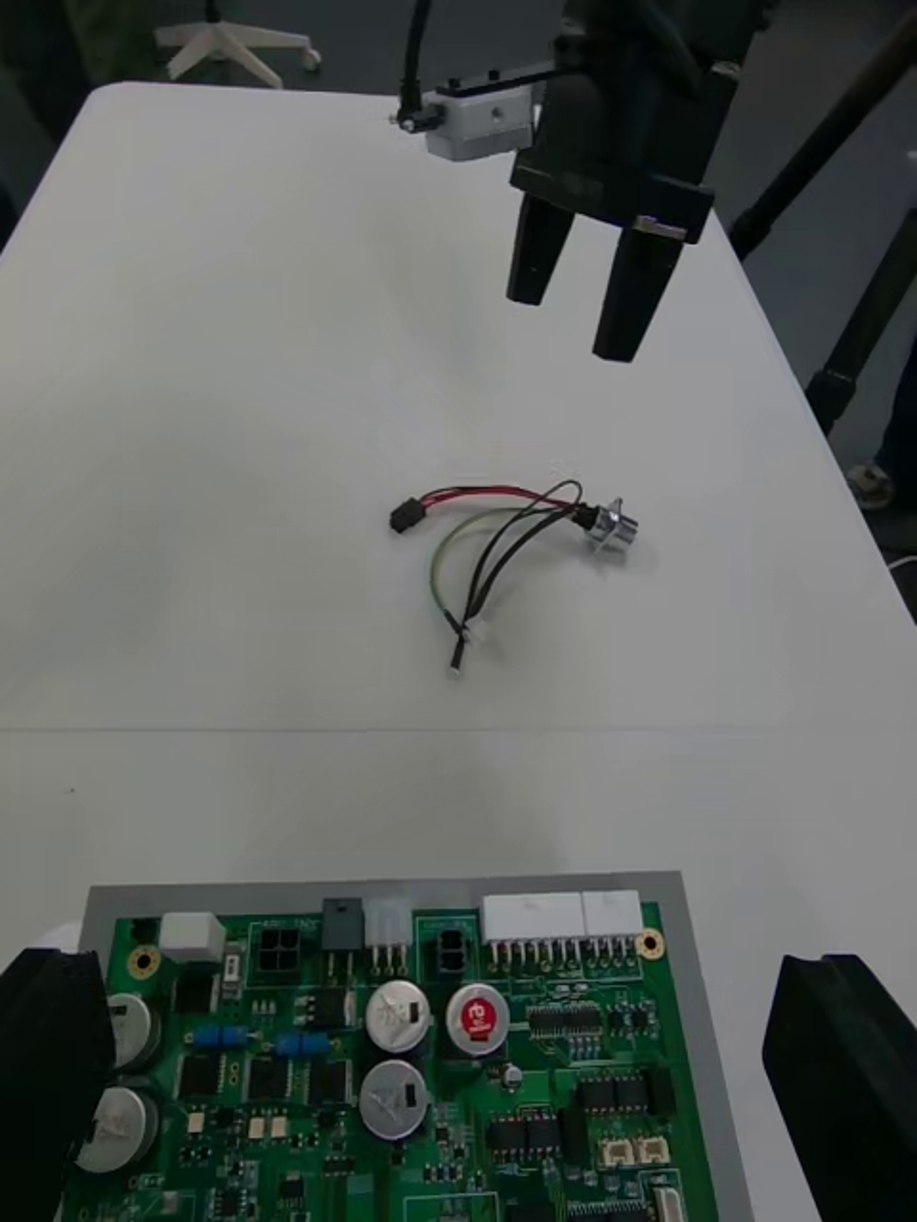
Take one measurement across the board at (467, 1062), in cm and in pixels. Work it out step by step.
True size ≈ 15.5 cm
Edge pixels: (148, 1062), (686, 1062)
Size in pixels = 686 − 148 = 538 px
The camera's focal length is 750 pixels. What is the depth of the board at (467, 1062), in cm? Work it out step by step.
Depth = focal length × true size / size in pixels = 750 × 15.5 / 538 = 21.6 cm
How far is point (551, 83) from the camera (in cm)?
34.4
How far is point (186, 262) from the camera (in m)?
0.693
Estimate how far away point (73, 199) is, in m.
0.749
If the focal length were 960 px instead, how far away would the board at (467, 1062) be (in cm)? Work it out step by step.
Depth = focal length × true size / size in pixels = 960 × 15.5 / 538 = 27.7 cm
